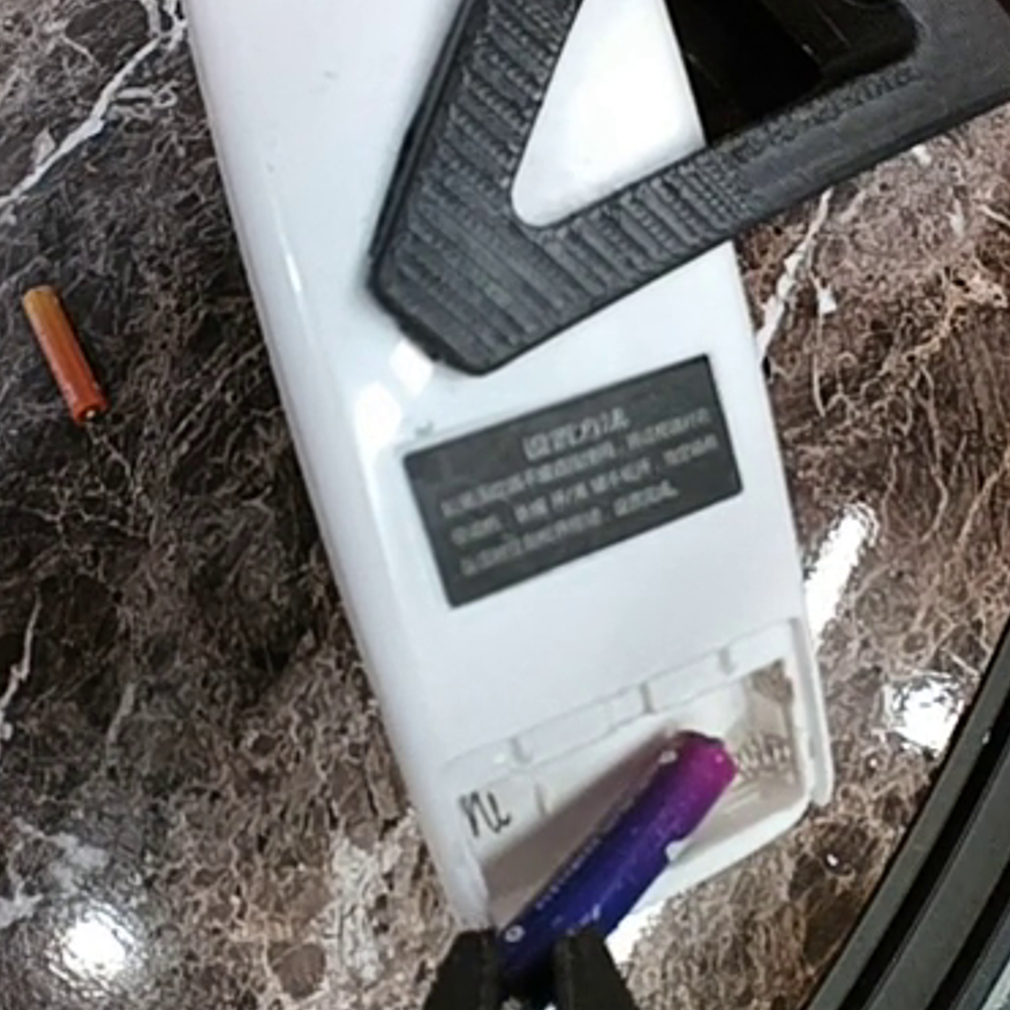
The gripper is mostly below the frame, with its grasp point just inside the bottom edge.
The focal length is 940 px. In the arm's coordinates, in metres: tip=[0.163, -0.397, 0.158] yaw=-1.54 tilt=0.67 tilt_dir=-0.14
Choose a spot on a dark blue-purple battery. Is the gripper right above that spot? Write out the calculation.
Dark blue-purple battery: at (641, 834)
Where the gripper would land: (453, 810)
Gap right in the picture ≈ 0.013 m
Gap up in the picture ≈ 0.014 m, after correcting for the viewing angle (in raw pixels, the point is below the landing spot)
Picture right, in the arm's axes = (cos(yaw), sin(yaw)) = (cos(-1.54), sin(-1.54)) = (0.031, -1.000)
Picture up, in the arm's axes = (-sin(yaw), cos(yaw)) = (1.000, 0.031)
Move = gap right × picture right + gap up × picture up = 0.013 × (0.031, -1.000) + 0.014 × (1.000, 0.031) = (0.014, -0.013) m
Target = tip + move = (0.163, -0.397) + (0.014, -0.013) = (0.177, -0.410) m
Length of the move = √(0.014² + (-0.013)²) = 0.019 m
Lined up (within 0.02 m)? 0.019 < 0.02, so yes
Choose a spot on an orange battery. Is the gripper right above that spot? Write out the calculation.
Orange battery: at (63, 349)
Where the gripper would land: (453, 810)
Gap right in the picture ≈ -0.110 m
Gap up in the picture ≈ 0.122 m
Picture right, in the arm's axes = (cos(yaw), sin(yaw)) = (cos(-1.54), sin(-1.54)) = (0.031, -1.000)
Picture up, in the arm's axes = (-sin(yaw), cos(yaw)) = (1.000, 0.031)
Move = gap right × picture right + gap up × picture up = -0.110 × (0.031, -1.000) + 0.122 × (1.000, 0.031) = (0.119, 0.114) m
Target = tip + move = (0.163, -0.397) + (0.119, 0.114) = (0.282, -0.283) m
Length of the move = √(0.119² + 0.114²) = 0.165 m
Lined up (within 0.02 m)? 0.165 ≥ 0.02, so no
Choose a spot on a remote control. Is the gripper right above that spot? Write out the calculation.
Remote control: at (374, 390)
Where the gripper would land: (453, 810)
Gap right in the picture ≈ -0.017 m
Gap up in the picture ≈ 0.061 m
Picture right, in the arm's axes = (cos(yaw), sin(yaw)) = (cos(-1.54), sin(-1.54)) = (0.031, -1.000)
Picture up, in the arm's axes = (-sin(yaw), cos(yaw)) = (1.000, 0.031)
Move = gap right × picture right + gap up × picture up = -0.017 × (0.031, -1.000) + 0.061 × (1.000, 0.031) = (0.060, 0.019) m
Target = tip + move = (0.163, -0.397) + (0.060, 0.019) = (0.223, -0.378) m
Length of the move = √(0.060² + 0.019²) = 0.063 m
Lined up (within 0.02 m)? 0.063 ≥ 0.02, so no
